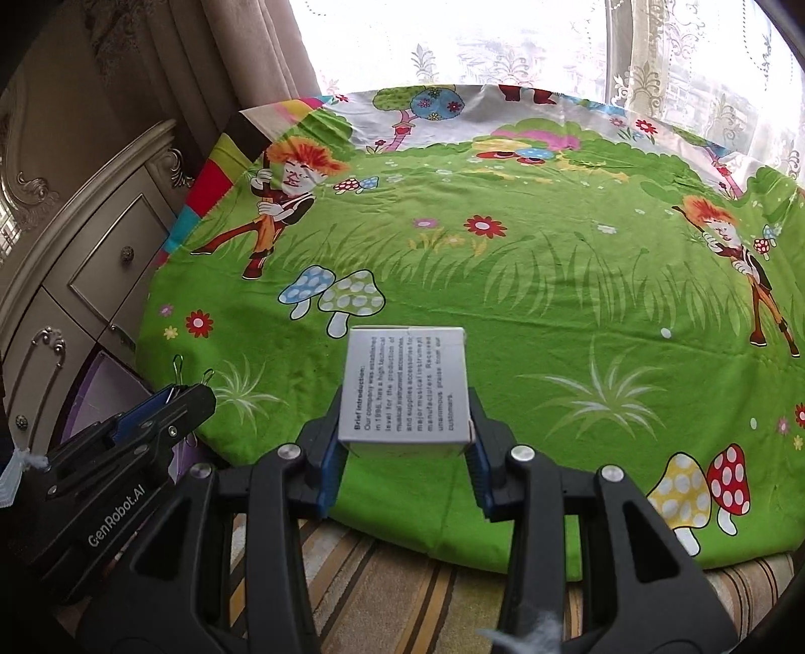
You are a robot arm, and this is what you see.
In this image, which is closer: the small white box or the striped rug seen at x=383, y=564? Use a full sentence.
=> Of the small white box and the striped rug, the lower depth value goes to the small white box.
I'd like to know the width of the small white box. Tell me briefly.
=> For the small white box, the width is 39 mm.
